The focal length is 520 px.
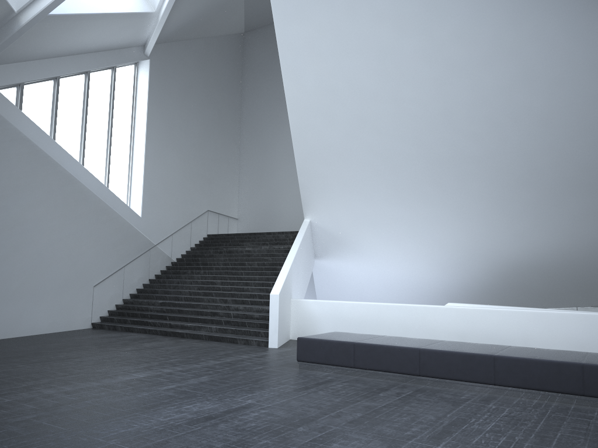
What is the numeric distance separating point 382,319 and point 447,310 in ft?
5.36

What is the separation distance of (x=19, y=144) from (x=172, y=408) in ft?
32.5

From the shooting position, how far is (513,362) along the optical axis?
7.49 m

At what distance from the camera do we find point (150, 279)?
740 inches

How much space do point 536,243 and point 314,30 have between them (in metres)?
7.71

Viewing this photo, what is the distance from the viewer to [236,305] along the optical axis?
1491 centimetres

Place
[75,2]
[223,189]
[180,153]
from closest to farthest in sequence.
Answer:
[75,2]
[180,153]
[223,189]

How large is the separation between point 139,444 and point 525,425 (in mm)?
4260

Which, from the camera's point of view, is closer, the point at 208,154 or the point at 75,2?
the point at 75,2

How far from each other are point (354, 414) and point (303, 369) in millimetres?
3146

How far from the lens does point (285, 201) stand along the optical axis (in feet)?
82.6

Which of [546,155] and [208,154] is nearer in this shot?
[546,155]

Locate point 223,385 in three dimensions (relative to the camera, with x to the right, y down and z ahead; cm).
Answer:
(-113, 243, 778)

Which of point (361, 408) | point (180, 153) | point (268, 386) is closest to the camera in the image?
point (361, 408)

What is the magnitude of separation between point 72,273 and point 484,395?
12025 mm

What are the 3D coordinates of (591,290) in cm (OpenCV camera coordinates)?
(758, 172, 1342)

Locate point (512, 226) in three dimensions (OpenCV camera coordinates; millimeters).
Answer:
(5478, 67, 13290)

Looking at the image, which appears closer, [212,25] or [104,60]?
[104,60]

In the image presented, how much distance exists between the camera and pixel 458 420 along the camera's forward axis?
6.10m

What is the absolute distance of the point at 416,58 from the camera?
36.9ft

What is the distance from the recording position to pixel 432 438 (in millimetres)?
5385

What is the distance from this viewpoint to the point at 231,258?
1919 cm

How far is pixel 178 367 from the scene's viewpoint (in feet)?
30.3
